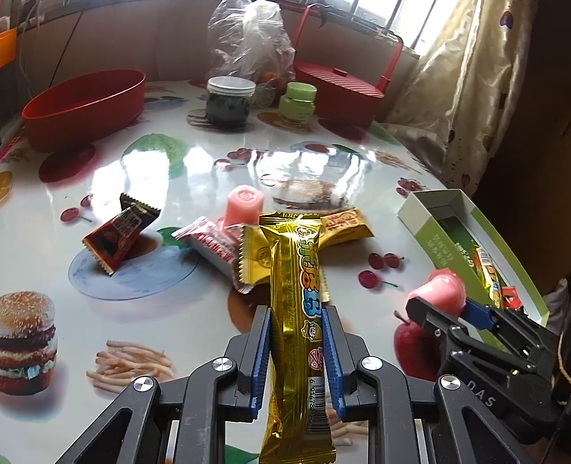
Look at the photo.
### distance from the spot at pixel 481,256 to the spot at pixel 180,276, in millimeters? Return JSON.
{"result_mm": 339}

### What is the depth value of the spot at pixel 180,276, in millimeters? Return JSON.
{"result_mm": 180}

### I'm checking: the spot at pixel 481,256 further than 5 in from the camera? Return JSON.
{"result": true}

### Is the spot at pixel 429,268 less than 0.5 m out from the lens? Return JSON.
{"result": true}

